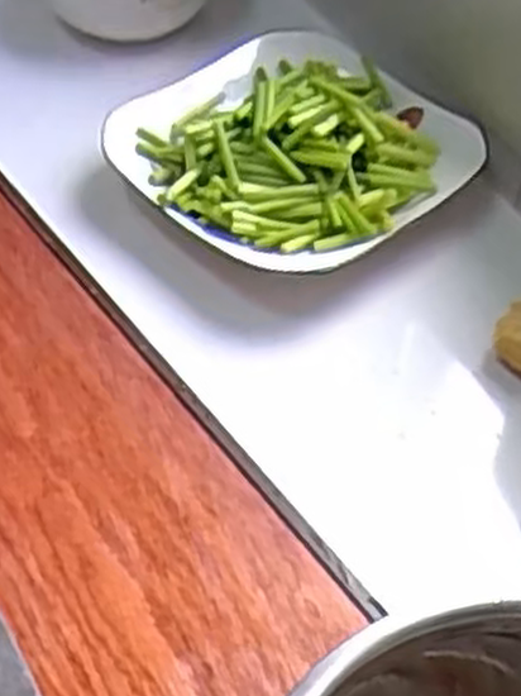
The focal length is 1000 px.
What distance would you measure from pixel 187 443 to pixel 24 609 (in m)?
0.11

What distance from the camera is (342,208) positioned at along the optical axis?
0.56 m

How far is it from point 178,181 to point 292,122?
0.07 meters

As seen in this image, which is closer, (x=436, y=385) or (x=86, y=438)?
(x=86, y=438)

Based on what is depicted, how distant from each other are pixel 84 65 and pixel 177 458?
0.35 m

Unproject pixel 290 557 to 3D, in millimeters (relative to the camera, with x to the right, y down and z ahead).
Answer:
(13, 90, 422)

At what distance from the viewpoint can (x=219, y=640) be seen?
15.54 inches

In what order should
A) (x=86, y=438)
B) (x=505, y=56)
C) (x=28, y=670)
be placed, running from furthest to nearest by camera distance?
1. (x=505, y=56)
2. (x=86, y=438)
3. (x=28, y=670)

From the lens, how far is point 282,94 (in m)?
0.57

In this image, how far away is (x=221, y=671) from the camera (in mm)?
385

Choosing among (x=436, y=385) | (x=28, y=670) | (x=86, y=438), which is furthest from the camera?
(x=436, y=385)

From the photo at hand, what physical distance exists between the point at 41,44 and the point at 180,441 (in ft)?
1.24

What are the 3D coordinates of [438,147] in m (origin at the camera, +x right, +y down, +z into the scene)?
(0.103, -0.115, 0.602)

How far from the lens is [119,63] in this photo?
681 millimetres

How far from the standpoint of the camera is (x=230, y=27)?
2.173 feet

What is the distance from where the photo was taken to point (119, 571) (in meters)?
0.42

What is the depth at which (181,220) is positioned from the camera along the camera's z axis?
561mm

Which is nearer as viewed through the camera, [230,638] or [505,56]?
[230,638]

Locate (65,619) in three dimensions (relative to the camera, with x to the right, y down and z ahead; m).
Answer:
(-0.081, 0.112, 0.400)

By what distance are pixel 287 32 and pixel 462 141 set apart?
14.5 centimetres

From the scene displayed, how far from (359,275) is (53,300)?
16.0 cm

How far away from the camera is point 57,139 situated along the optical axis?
630mm

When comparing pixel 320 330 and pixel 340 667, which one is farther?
pixel 320 330
